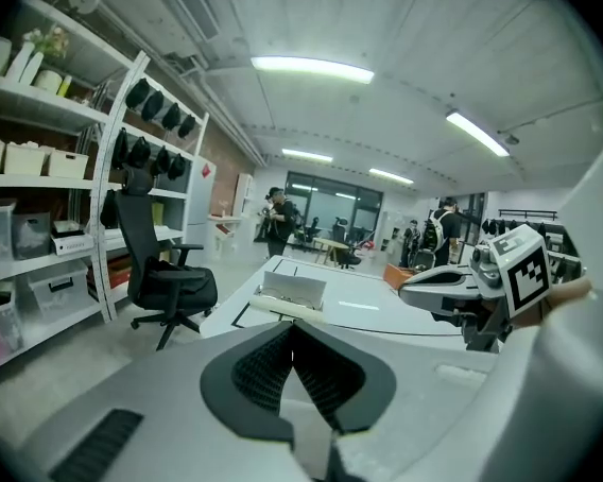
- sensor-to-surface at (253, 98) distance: 2.10 meters
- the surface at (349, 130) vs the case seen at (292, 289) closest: the case seen at (292, 289)
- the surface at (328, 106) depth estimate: 2.13 meters
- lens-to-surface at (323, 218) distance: 4.88 meters
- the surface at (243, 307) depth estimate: 0.32 meters
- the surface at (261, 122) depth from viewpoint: 2.91 meters
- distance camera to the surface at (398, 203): 4.74 meters
